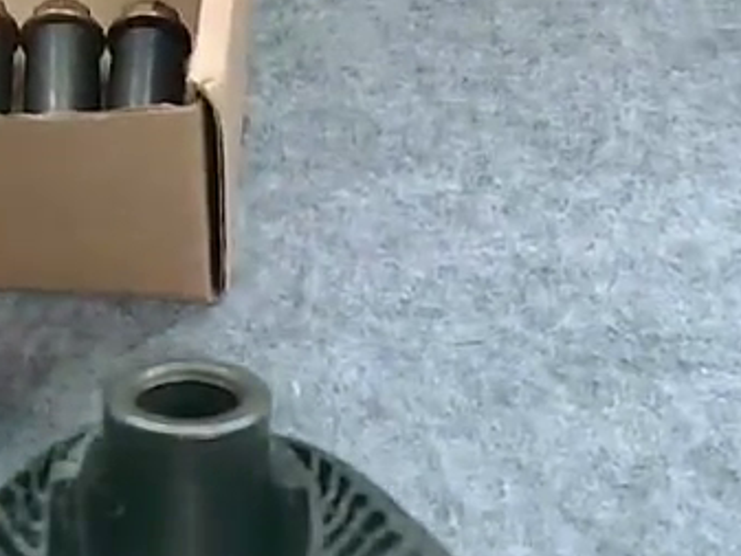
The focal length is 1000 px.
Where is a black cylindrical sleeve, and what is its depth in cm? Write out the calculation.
Position in the image: (181, 550)
Endpoints: (113, 528), (260, 528)
Span in pixels = 260 - 113 = 147 px
True span ~ 1.7 cm
Depth = focal length * true span / span in pixels = 1000 * 1.7 / 147 = 11.6 cm
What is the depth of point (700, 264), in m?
0.221
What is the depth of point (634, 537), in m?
0.186
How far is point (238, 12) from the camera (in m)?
0.187
